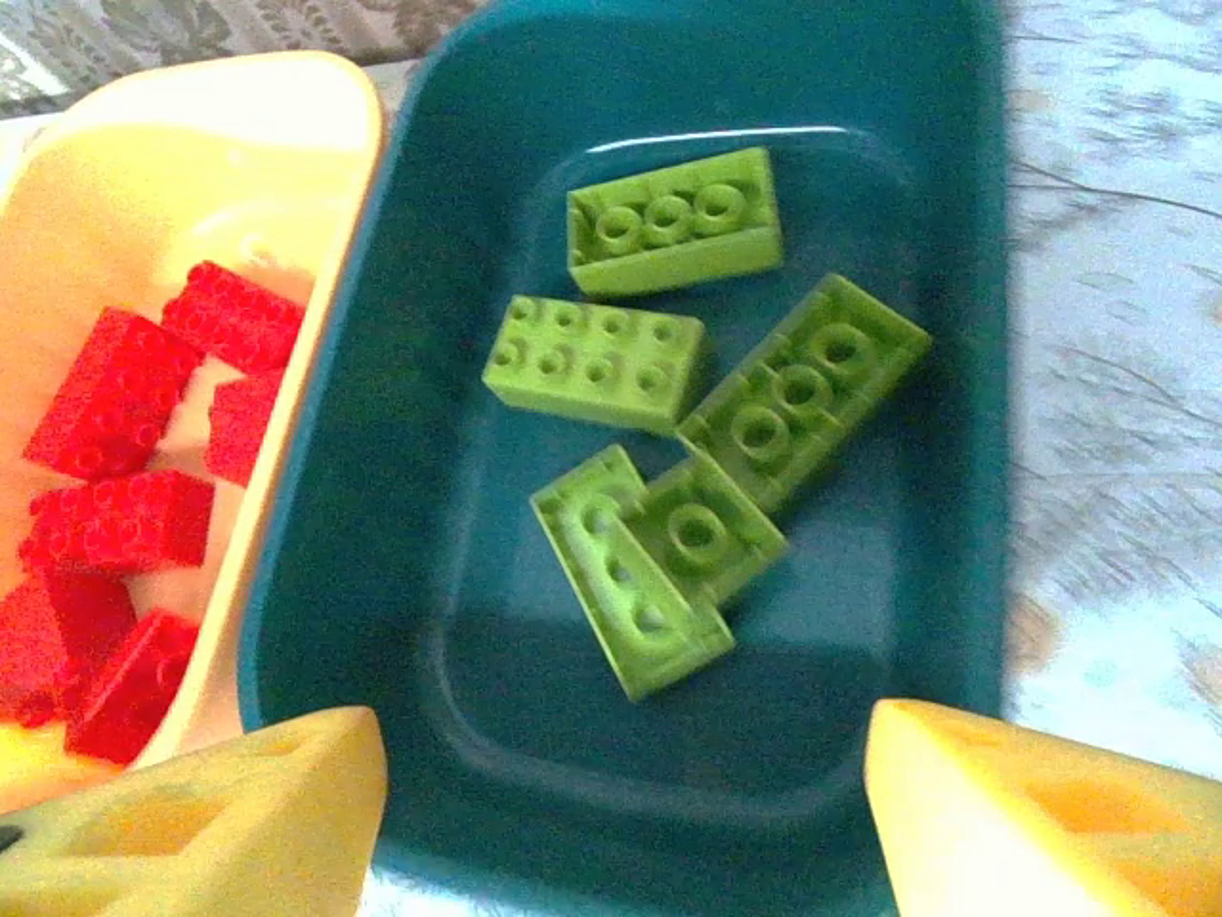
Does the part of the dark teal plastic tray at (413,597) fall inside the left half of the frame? yes
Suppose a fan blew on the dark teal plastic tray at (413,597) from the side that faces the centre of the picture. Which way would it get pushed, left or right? left
